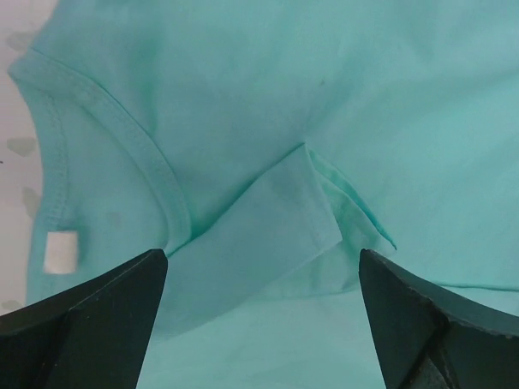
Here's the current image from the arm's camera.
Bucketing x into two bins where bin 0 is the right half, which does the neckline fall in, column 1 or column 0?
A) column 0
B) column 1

B

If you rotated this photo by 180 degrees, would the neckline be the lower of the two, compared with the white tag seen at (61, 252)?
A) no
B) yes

B

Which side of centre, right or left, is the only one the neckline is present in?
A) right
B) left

B

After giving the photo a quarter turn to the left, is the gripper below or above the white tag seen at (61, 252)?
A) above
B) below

A

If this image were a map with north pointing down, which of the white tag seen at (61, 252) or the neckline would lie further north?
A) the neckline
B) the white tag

B

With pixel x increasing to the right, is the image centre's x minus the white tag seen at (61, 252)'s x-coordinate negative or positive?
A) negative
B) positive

B

